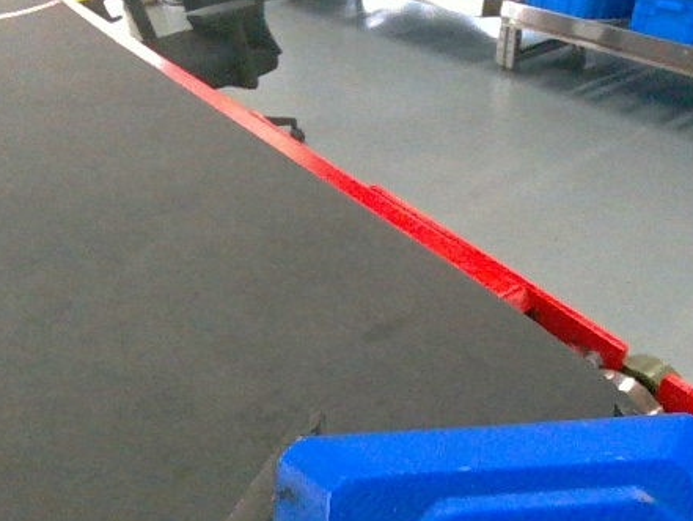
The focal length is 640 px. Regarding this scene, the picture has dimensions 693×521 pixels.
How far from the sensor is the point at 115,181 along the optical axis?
73.9cm

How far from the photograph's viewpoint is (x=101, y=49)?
43.91 inches

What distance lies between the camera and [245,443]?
16.37 inches

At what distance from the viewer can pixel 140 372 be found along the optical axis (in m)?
0.478

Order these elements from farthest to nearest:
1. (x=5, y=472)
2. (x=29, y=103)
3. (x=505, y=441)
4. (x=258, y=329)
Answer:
(x=29, y=103) → (x=258, y=329) → (x=5, y=472) → (x=505, y=441)

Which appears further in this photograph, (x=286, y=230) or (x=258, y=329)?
(x=286, y=230)

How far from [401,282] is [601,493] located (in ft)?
1.607

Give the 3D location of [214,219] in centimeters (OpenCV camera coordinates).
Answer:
(-13.0, -4.0, 65.7)

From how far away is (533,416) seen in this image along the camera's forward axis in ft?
1.376

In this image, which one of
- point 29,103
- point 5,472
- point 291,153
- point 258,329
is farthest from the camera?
point 29,103

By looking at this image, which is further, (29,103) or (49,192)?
(29,103)

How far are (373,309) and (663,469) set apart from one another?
1.512ft

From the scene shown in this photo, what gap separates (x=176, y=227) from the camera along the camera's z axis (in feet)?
2.130

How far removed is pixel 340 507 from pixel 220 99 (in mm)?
907

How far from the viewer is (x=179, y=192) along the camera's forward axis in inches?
27.80

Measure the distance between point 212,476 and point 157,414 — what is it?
7.1 centimetres

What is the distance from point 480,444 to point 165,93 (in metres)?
0.958

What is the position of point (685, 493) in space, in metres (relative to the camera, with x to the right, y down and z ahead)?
(0.035, 0.024, 0.061)

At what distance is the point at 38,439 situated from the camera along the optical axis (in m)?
0.430

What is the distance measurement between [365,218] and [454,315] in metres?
0.174

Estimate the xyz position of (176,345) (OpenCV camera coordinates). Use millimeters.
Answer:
(-129, 66, 500)

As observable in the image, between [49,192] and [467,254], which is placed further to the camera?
[49,192]

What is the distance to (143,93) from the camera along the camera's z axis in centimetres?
95.3
